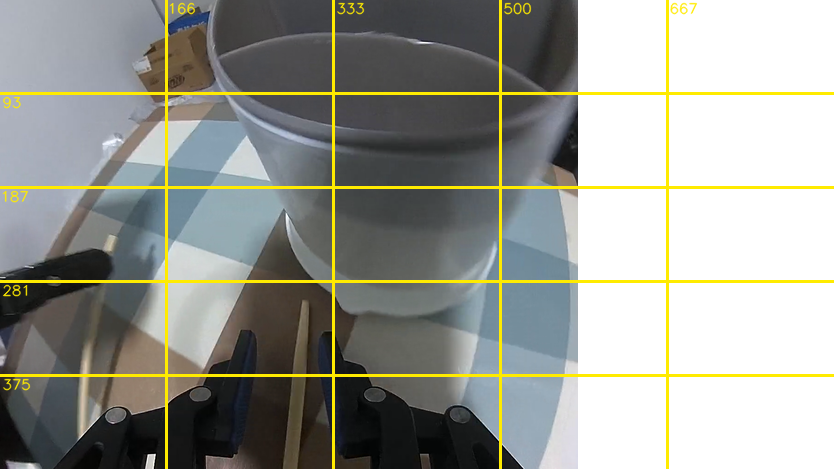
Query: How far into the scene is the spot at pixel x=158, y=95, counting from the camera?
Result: Estimated at 34.6 in.
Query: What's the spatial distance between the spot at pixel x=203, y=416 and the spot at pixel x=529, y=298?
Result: Close to 6.3 in.
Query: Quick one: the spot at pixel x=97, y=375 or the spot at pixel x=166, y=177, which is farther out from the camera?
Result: The spot at pixel x=166, y=177 sits farther back.
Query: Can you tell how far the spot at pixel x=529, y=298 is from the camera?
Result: It's about 4.2 in away.
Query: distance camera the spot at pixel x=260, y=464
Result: About 3.8 in.
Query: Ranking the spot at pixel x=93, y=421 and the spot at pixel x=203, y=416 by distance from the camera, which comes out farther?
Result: The more distant is the spot at pixel x=93, y=421.
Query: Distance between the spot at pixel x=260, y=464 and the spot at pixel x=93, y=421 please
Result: Close to 4.5 in.
